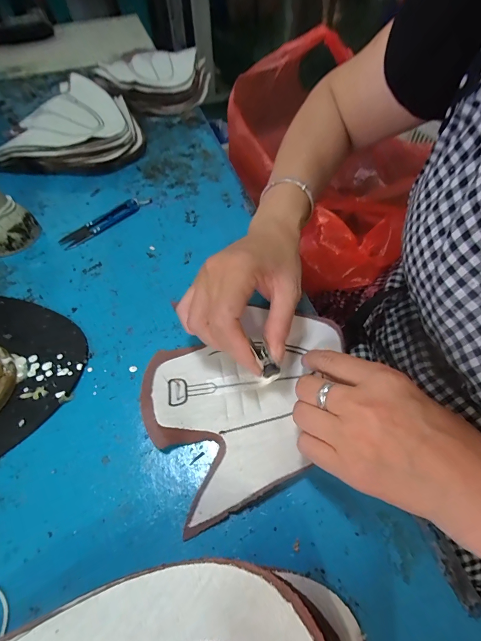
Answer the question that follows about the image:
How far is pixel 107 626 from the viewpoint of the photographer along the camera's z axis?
0.150 m

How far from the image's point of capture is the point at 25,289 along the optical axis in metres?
0.332

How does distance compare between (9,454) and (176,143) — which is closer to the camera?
(9,454)

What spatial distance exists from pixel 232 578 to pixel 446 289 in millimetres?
210

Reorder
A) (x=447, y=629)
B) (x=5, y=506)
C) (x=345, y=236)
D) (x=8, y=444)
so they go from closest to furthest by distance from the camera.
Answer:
(x=447, y=629) → (x=5, y=506) → (x=8, y=444) → (x=345, y=236)

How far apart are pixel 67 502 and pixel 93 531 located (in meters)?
0.028

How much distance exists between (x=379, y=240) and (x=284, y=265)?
0.206 m

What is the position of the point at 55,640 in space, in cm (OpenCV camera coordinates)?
(-8.7, 15.0, 14.7)

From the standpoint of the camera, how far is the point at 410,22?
0.836 feet

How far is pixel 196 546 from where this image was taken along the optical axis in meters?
0.200

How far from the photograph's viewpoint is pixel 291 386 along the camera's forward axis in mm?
259

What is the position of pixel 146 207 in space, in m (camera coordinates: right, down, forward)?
(-0.123, -0.148, 0.413)

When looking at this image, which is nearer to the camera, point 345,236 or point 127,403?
point 127,403

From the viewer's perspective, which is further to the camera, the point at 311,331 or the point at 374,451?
the point at 311,331

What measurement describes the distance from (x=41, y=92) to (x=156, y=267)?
0.623 m

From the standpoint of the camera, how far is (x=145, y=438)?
0.241 meters

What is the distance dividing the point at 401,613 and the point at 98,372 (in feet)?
0.869

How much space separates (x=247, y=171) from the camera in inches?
20.12

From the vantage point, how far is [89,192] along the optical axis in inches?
17.33

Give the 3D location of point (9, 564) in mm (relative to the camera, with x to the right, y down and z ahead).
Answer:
(-145, 153, 197)

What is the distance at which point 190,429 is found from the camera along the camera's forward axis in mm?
240

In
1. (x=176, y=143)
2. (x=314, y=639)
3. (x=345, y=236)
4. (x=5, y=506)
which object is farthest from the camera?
(x=176, y=143)

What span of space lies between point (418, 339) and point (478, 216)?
0.128 m
